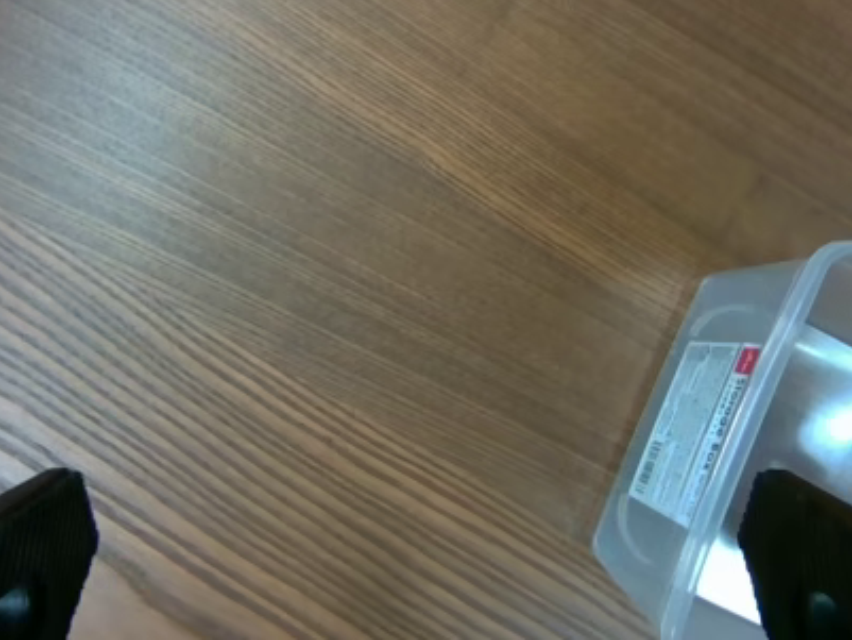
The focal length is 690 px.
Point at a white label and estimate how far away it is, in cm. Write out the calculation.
Location: (674, 468)
Edges: (658, 511), (726, 343)
Size in pixels = sqrt((726 - 658)^2 + (511 - 343)^2) = 181 px
Real size ≈ 7.9 cm
Depth = focal length * real size / size in pixels = 690 * 7.9 / 181 = 30.1 cm
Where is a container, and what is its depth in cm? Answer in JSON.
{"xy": [850, 377], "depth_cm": 37.7}
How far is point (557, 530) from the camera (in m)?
0.347
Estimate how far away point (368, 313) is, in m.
0.335
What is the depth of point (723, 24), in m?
0.375
